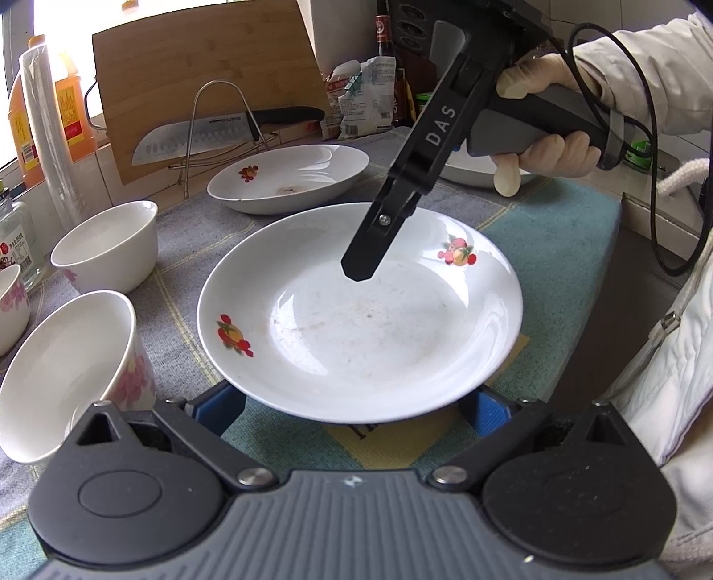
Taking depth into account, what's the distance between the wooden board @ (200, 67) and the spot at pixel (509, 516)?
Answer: 21.0 inches
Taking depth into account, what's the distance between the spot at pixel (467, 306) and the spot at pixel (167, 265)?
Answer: 9.7 inches
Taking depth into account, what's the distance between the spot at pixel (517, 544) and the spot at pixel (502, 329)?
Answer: 4.3 inches
